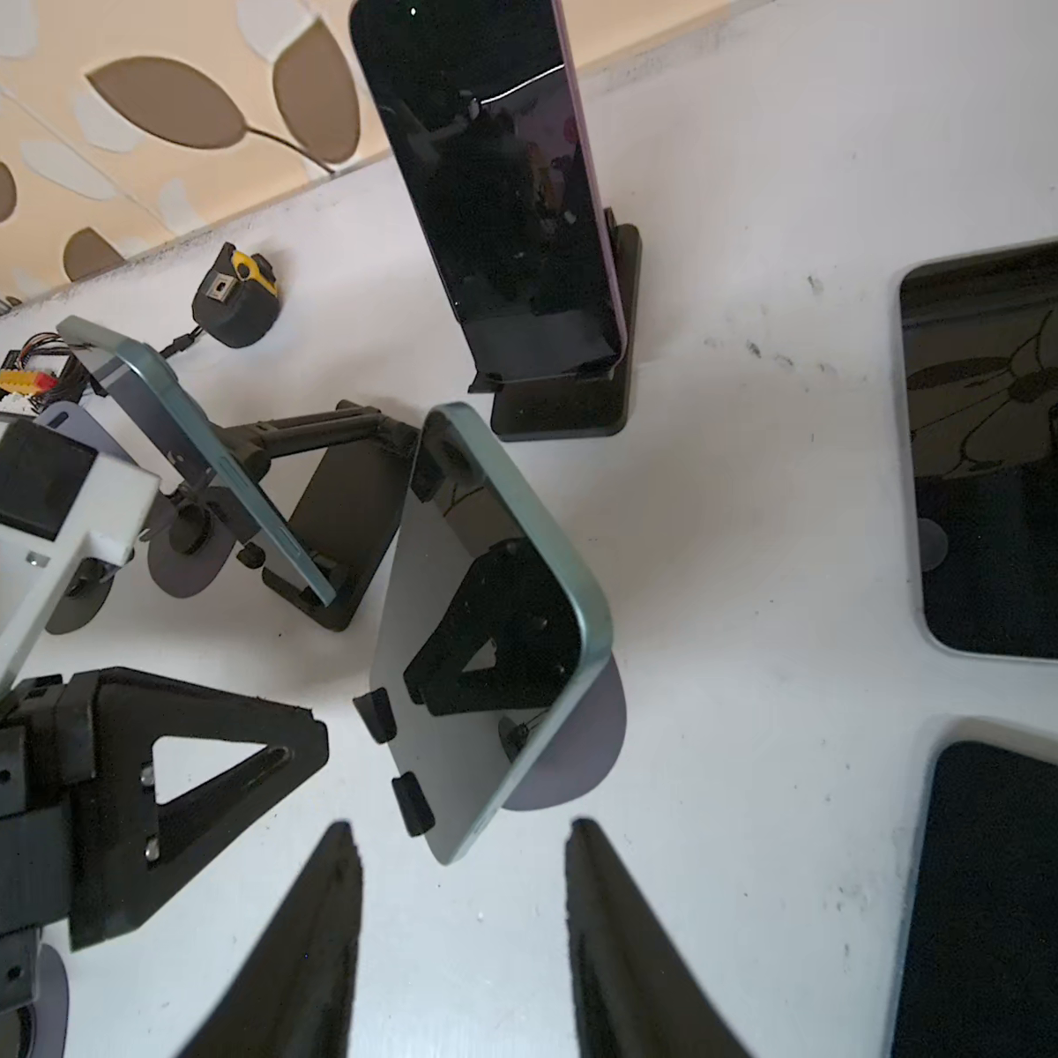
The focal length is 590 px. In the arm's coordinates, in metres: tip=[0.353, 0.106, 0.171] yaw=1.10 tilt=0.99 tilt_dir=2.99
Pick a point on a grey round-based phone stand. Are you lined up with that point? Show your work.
Grey round-based phone stand: pixel (579, 755)
Where the gripper would land if lowered vertically: (638, 829)
Offset right in the picture ≈ -0.020 m
Offset up in the picture ≈ 0.026 m
Picture right, in the arm's axes = (cos(yaw), sin(yaw)) = (cos(1.10), sin(1.10)) = (0.454, 0.891)
Picture up, in the arm's axes = (-sin(yaw), cos(yaw)) = (-0.891, 0.454)
Move = offset right × picture right + offset up × picture up = -0.020 × (0.454, 0.891) + 0.026 × (-0.891, 0.454) = (-0.032, -0.006) m
Goal = tip + move = (0.353, 0.106) + (-0.032, -0.006) = (0.321, 0.100) m
Distance to move = √((-0.032)² + (-0.006)²) = 0.033 m
Lined up (within 0.02 m)? 0.033 ≥ 0.02, so no
